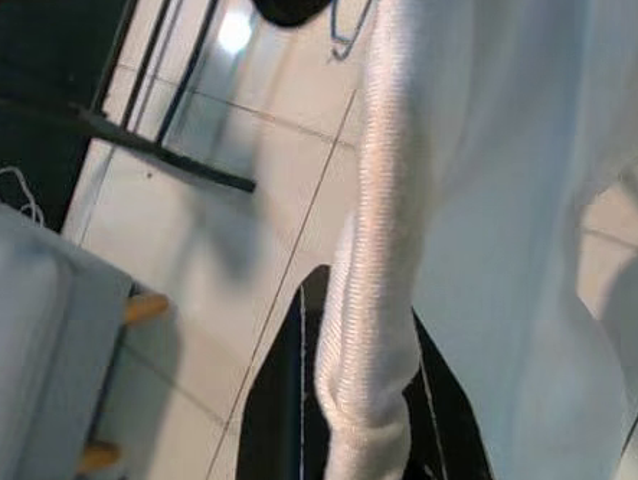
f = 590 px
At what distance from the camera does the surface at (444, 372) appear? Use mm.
Close to 78 mm.
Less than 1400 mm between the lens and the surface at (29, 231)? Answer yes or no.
yes
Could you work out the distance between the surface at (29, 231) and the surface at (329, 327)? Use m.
Somewhere around 1.012 m.
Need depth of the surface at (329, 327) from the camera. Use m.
It's about 0.067 m away.
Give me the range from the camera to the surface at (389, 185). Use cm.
Approximately 6.3 cm.
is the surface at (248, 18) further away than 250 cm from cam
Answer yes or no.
no
